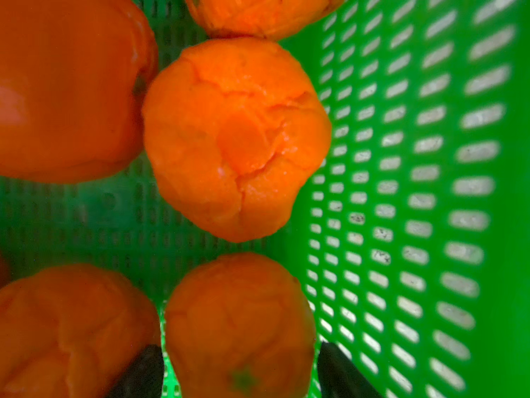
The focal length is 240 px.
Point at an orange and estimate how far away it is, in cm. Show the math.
Position in the image: (240, 339)
Edges: (170, 360), (312, 315)
Size in the image = sqrt((312 - 170)**2 + (360 - 315)**2) = 149 px
Real size ~ 5.8 cm
Distance = focal length * real size / size in the image = 240 * 5.8 / 149 = 9.3 cm
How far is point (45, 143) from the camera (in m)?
0.071
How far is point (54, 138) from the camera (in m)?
0.072
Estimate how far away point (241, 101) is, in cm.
7.7
